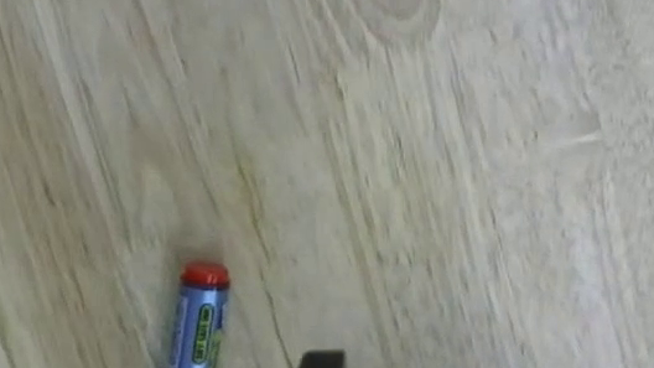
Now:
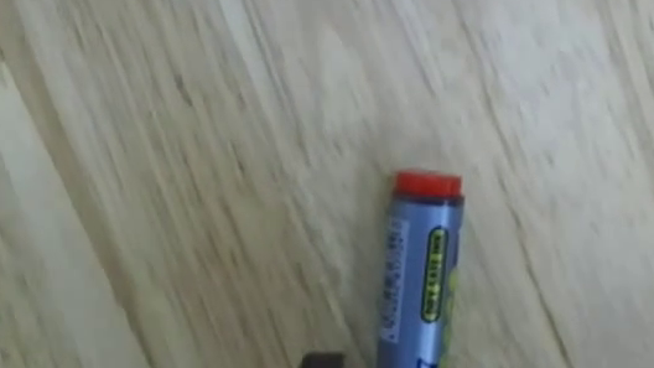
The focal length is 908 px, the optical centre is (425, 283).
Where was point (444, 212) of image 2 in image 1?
[212, 294]
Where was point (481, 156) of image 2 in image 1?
[248, 254]
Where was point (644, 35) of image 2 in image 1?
[362, 187]
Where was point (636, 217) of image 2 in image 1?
[351, 303]
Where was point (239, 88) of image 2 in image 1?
[87, 198]
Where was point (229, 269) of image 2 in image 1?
[73, 314]
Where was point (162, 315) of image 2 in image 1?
[25, 340]
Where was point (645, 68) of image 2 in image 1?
[362, 209]
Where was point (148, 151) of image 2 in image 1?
[22, 233]
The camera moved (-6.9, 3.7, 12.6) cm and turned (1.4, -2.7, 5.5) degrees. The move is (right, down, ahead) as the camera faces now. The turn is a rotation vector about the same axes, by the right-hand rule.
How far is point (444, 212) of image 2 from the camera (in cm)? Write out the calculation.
Same point in image 1: (212, 294)
Lens distortion: small
Without the rotation = (212, 294) rotated by (-1.4, 2.7, -5.5) degrees = (260, 334)
Disparity in x = 260 - 444 = -184 px
Pixels from centre = 260 - 425 = -165 px
Depth = (focal length × move right - pixels from centre × move ahead) / disparity = (908 × (-6.9) - (-165) × 12.6) / (-184) = (-6265.2 - (-2079)) / (-184) = -4186.2 / (-184) = 22.8 cm
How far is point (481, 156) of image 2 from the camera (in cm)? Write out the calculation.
Same point in image 1: (248, 254)
Lens distortion: small
Without the rotation = (248, 254) rotated by (-1.4, 2.7, -5.5) degrees = (291, 291)
Disparity in x = 291 - 481 = -190 px
Pixels from centre = 291 - 425 = -134 px
Depth = (focal length × move right - pixels from centre × move ahead) / disparity = (908 × (-6.9) - (-134) × 12.6) / (-190) = (-6265.2 - (-1688.4)) / (-190) = -4576.8 / (-190) = 24.1 cm
